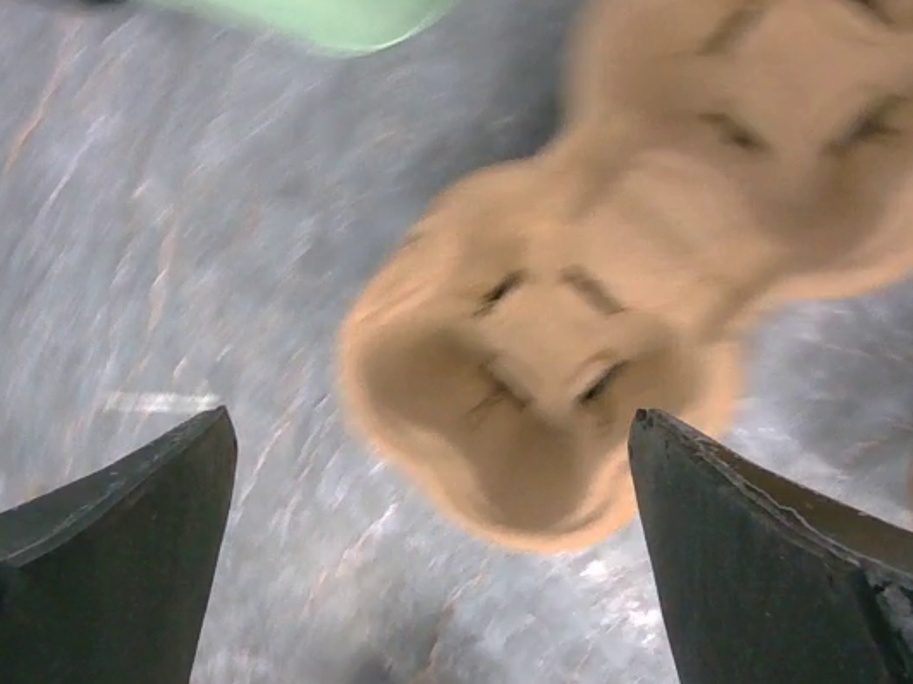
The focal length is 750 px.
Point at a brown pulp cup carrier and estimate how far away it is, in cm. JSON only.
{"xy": [834, 76], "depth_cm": 19.5}
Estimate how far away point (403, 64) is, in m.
0.28
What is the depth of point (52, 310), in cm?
36.2
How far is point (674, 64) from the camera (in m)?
0.19
